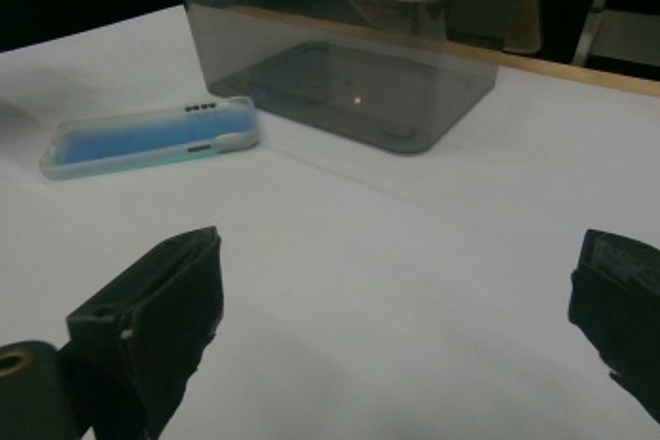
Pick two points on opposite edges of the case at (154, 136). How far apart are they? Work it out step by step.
Actual size: about 15.3 cm
Edges: (44, 154), (256, 121)
Size in pixels = sqrt((256 - 44)^2 + (154 - 121)^2) = 215 px
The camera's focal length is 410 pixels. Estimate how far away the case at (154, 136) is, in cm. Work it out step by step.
Distance from the camera = focal length * actual size / size in pixels = 410 * 15.3 / 215 = 29.2 cm
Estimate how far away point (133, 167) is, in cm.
28.4
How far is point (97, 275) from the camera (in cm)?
20.8
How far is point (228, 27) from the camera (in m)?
0.31
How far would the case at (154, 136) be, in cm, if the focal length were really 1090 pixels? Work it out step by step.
Distance from the camera = focal length * actual size / size in pixels = 1090 * 15.3 / 215 = 77.6 cm
